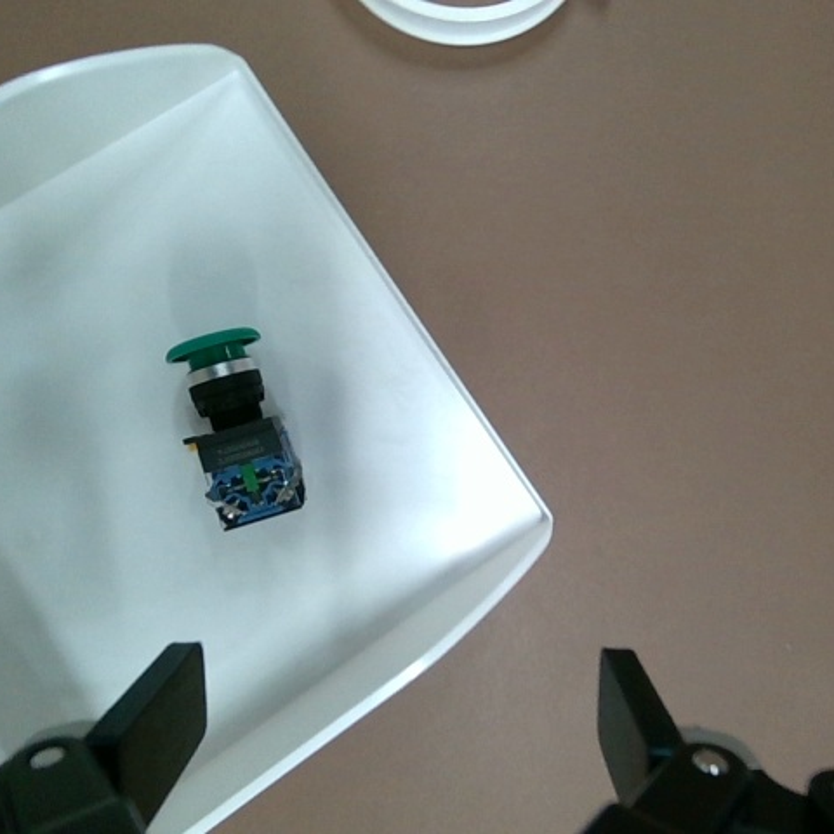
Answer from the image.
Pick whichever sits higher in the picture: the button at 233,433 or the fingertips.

In the picture, the button at 233,433 appears higher than the fingertips.

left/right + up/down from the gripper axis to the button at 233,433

The alignment correction needed for the button at 233,433 in the tool frame is 8.0 centimetres left and 4.0 centimetres up.

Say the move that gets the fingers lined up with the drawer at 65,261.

The offset is 17.2 centimetres left and 11.6 centimetres up.

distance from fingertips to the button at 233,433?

About 15.4 centimetres from the button at 233,433.

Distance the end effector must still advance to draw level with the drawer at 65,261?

17.0 centimetres or so.

